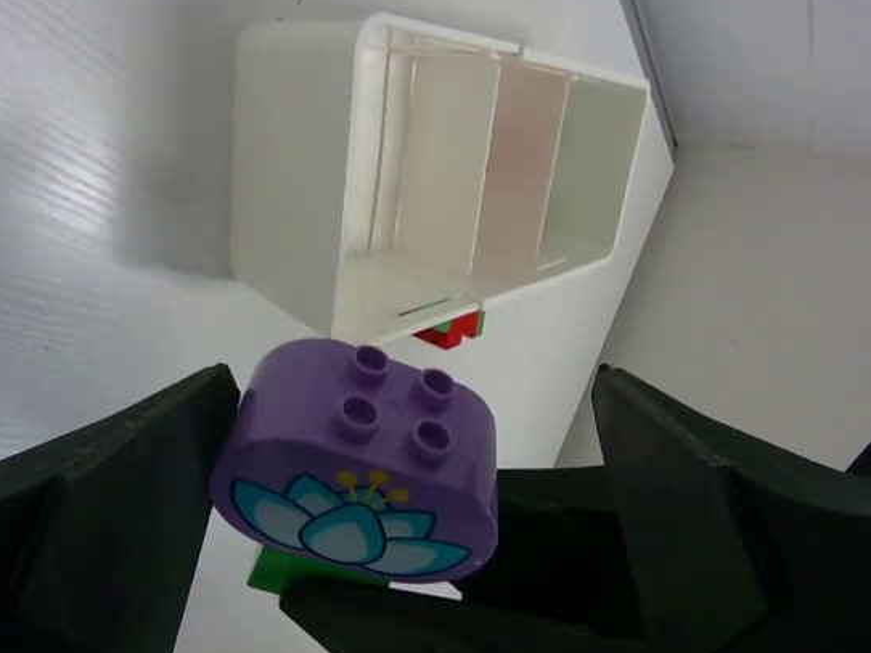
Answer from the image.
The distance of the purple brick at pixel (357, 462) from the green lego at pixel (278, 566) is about 49 mm.
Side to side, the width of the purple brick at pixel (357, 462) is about 55 mm.
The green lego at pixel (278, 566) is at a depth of 149 mm.
